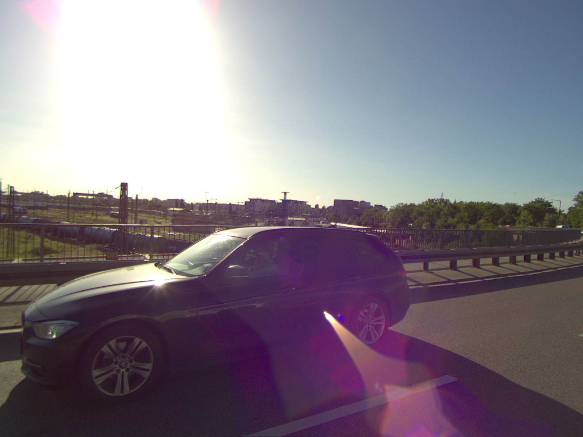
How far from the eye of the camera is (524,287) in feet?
28.8

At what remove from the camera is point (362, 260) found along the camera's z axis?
440 cm

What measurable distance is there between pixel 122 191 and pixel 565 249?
26.0 metres

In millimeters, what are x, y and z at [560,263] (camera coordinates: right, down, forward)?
(10256, 1664, 14326)

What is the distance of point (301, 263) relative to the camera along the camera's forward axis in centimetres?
388

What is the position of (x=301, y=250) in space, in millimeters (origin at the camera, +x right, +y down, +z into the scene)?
(108, 339, 3978)

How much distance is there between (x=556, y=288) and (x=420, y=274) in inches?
220

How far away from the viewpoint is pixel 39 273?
5.23m

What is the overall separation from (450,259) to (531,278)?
2075 mm

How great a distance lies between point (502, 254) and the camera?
1515 centimetres

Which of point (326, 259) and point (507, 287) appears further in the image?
point (507, 287)

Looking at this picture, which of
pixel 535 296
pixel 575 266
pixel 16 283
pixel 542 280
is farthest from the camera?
pixel 575 266

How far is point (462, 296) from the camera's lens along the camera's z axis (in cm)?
741

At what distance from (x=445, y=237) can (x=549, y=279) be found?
605 cm

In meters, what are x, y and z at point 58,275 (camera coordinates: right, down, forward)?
(-3.63, 0.85, 5.37)

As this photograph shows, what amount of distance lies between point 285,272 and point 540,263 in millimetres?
13491

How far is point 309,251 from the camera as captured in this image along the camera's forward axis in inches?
176

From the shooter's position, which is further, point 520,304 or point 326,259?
point 520,304

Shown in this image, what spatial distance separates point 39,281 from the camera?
6.24m

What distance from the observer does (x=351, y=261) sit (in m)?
4.38

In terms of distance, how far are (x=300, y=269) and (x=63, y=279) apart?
4.23 metres

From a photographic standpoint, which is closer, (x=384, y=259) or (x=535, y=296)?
(x=384, y=259)

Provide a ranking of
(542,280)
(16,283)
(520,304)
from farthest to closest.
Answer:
1. (542,280)
2. (520,304)
3. (16,283)
